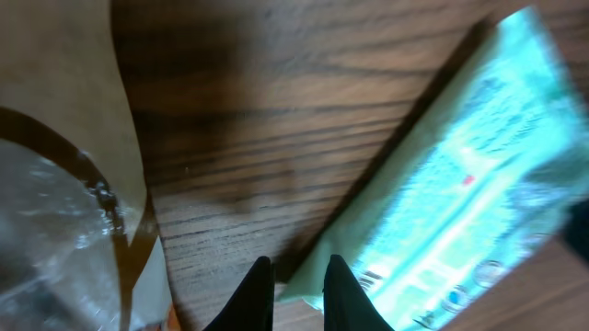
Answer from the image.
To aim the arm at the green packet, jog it 6 cm to the right and 0 cm up.
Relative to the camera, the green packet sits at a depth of 12 cm.
